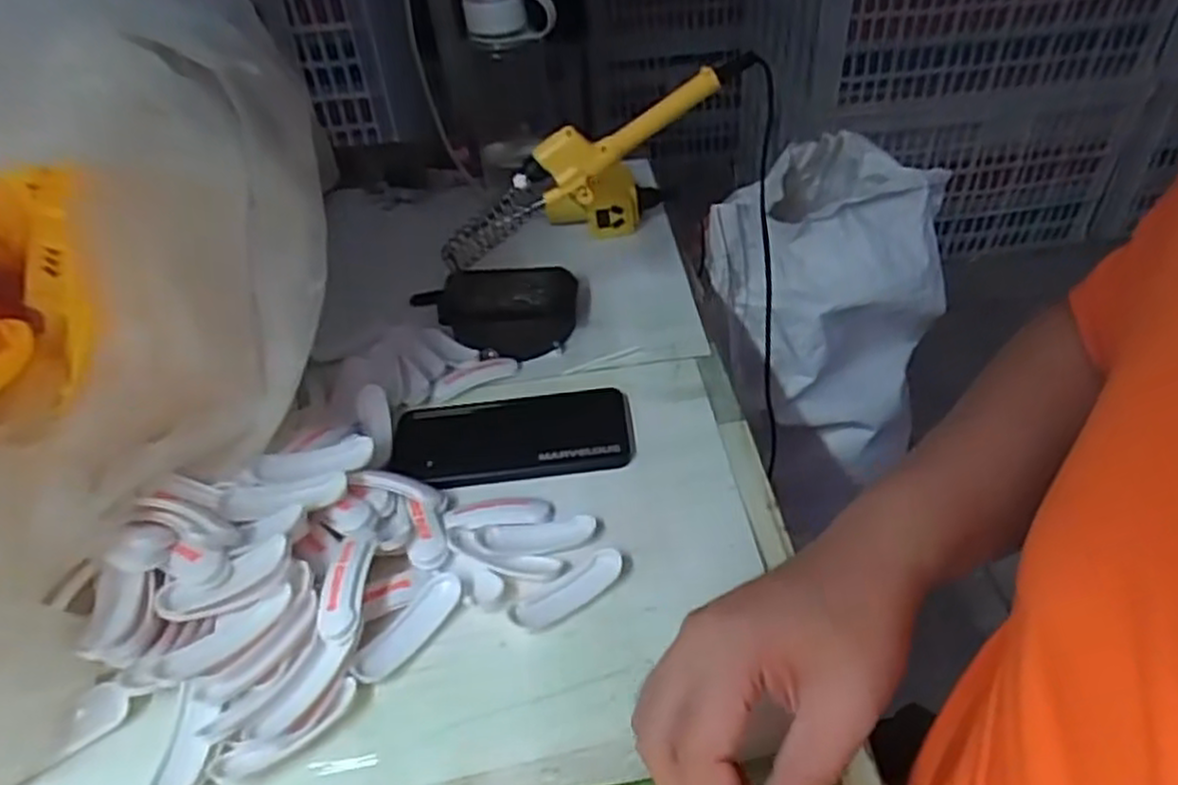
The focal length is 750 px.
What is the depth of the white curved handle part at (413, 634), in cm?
41.2
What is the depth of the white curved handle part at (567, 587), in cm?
42.8
